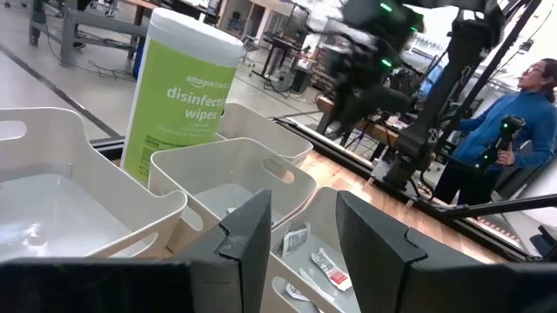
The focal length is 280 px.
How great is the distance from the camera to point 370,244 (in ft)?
0.250

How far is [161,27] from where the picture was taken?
0.284m

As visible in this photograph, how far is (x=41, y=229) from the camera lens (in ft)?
0.841

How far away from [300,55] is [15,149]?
4974 millimetres

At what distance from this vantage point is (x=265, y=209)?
8.8 centimetres

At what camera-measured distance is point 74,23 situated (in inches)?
106.92

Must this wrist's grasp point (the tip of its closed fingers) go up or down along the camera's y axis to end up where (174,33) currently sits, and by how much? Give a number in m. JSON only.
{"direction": "up", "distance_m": 0.146}

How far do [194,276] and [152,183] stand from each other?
27.4cm

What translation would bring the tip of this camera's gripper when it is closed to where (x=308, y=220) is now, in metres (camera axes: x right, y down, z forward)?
(0.030, 0.070, 0.297)

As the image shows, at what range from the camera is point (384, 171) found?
0.755 m

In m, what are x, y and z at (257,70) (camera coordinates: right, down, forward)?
(-0.414, -1.567, 5.015)

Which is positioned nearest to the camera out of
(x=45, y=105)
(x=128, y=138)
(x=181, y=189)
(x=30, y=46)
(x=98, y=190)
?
(x=181, y=189)

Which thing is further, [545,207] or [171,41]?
[545,207]

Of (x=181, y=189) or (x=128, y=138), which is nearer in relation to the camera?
(x=181, y=189)

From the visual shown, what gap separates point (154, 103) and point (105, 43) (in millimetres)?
3702

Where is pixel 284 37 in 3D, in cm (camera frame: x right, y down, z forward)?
(6.4, -208.4, 483.8)

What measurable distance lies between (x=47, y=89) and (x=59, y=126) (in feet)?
8.699

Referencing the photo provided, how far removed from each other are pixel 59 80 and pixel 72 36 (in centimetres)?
59.4

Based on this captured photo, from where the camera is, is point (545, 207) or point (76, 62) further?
point (76, 62)

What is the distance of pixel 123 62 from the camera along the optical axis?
368.5 centimetres

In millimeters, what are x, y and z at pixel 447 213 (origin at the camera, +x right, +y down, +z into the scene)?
(411, 134, 686)

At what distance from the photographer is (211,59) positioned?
30.1cm

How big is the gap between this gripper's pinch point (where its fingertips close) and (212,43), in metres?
0.246

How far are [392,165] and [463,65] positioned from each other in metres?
0.274

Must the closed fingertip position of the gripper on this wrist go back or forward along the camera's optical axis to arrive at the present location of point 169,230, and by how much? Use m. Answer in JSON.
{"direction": "forward", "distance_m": 0.132}

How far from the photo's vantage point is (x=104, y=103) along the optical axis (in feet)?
8.103

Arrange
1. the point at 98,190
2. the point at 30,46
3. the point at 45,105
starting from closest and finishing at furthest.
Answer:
the point at 98,190
the point at 45,105
the point at 30,46
